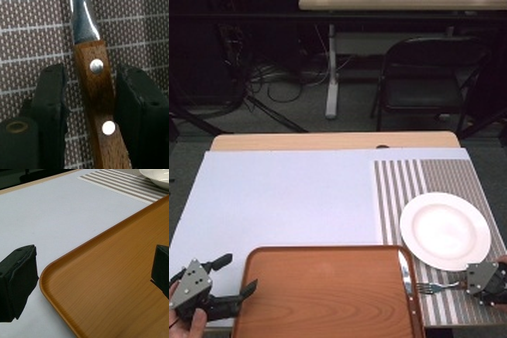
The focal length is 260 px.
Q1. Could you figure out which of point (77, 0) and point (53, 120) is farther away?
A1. Point (77, 0)

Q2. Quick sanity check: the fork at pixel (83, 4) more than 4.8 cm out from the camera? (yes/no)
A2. Yes

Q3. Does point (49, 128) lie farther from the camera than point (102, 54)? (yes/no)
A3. No

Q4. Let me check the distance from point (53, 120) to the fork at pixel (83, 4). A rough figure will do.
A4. 6 cm

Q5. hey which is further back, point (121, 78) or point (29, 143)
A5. Point (121, 78)

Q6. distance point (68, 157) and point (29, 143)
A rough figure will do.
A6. 6 cm

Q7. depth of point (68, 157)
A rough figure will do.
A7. 12 cm

